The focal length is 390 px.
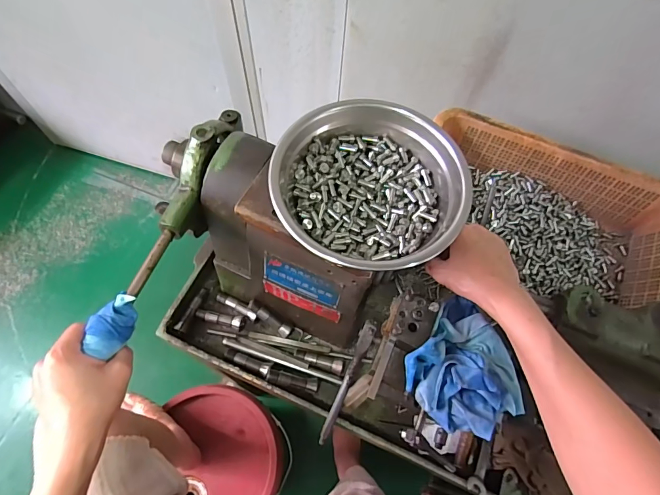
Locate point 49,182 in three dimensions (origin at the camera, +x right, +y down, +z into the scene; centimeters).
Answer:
(-109.5, -25.2, 153.2)

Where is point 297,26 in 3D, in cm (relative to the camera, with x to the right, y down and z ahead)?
(-6.2, -42.2, 75.0)

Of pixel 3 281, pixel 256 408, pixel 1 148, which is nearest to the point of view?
pixel 256 408

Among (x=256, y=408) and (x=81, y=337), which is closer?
(x=81, y=337)

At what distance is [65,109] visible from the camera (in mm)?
1330

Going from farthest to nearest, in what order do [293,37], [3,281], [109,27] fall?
1. [3,281]
2. [109,27]
3. [293,37]

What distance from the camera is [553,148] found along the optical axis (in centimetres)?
62.5

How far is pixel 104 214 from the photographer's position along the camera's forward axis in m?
1.466

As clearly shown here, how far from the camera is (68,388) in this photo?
327mm

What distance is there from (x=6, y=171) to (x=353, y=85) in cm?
153.2

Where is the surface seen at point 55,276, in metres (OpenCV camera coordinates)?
(-0.960, 0.100, 1.372)

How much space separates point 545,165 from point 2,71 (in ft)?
5.110

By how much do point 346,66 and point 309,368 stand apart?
58.0cm

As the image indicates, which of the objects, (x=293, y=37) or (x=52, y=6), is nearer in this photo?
(x=293, y=37)

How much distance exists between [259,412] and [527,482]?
1.797 feet

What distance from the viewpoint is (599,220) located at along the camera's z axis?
2.206 feet

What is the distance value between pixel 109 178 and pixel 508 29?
1.457 meters

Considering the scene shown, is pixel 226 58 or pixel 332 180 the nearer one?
pixel 332 180

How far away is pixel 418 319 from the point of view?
38.2 cm

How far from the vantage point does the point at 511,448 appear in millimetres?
515

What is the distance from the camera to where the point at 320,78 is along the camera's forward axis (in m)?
0.842

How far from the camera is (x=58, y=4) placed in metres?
0.946

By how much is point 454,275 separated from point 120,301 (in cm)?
32.5
